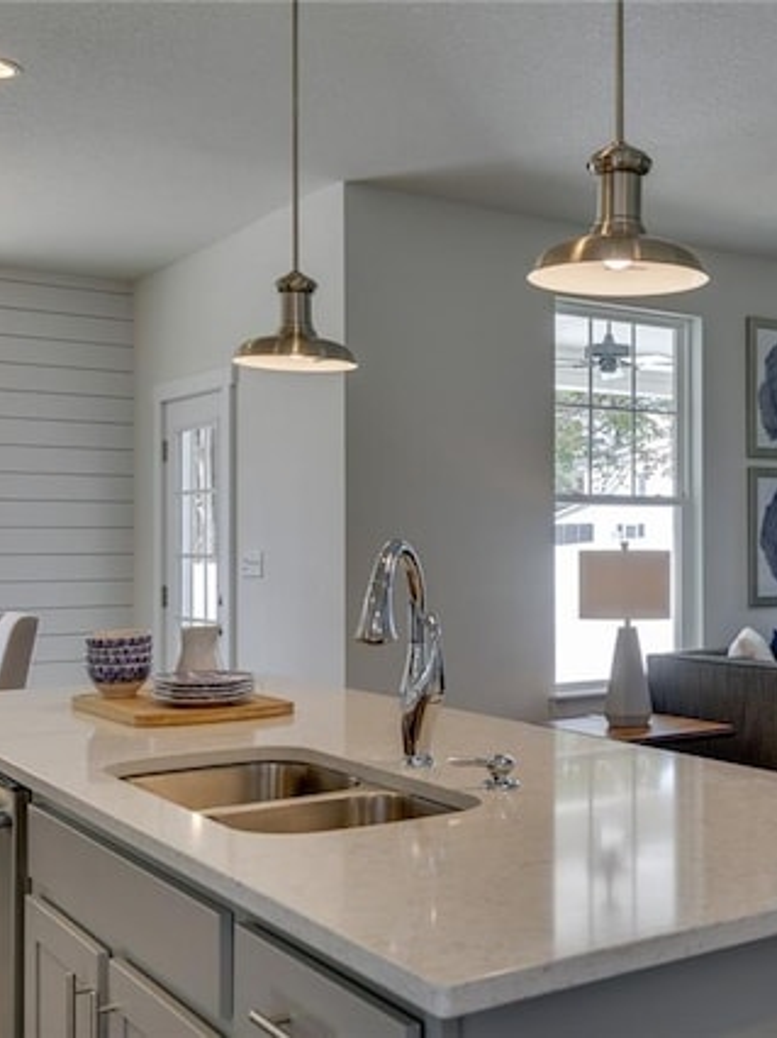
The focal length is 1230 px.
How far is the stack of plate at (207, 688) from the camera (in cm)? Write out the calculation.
Opposite edges: (146, 692), (254, 686)
Real size ≈ 23.3 cm
Apparent size = √((254 - 146)² + (692 - 686)²) = 108 px
Distance = focal length · real size / apparent size = 1230 · 23.3 / 108 = 265.4 cm
